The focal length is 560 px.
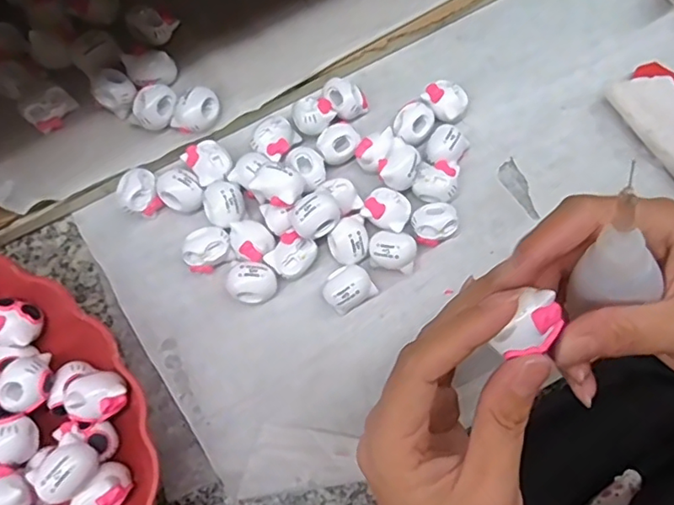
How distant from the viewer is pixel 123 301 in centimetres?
32.1

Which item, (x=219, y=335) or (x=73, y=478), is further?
(x=219, y=335)

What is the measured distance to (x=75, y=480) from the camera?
0.891ft

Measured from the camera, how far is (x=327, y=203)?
11.36 inches

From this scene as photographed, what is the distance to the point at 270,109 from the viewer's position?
1.083ft

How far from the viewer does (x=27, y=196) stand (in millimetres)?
322

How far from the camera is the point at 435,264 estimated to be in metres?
0.311

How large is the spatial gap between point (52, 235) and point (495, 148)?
0.260m

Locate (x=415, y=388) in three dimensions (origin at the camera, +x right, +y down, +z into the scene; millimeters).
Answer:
(26, 44, 182)

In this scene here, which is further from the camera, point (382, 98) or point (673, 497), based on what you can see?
point (382, 98)

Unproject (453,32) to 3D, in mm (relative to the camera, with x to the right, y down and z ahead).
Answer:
(74, -140, 343)

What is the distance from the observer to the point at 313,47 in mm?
334

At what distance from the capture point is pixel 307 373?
303mm

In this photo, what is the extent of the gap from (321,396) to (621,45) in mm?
280

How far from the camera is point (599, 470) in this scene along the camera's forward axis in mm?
310

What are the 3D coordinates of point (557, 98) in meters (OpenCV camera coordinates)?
(0.136, -0.095, 0.327)

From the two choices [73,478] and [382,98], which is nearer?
[73,478]

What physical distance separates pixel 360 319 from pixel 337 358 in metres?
0.024

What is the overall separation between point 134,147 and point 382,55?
15.3cm

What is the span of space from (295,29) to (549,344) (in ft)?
0.811

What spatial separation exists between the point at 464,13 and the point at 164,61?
0.180 m
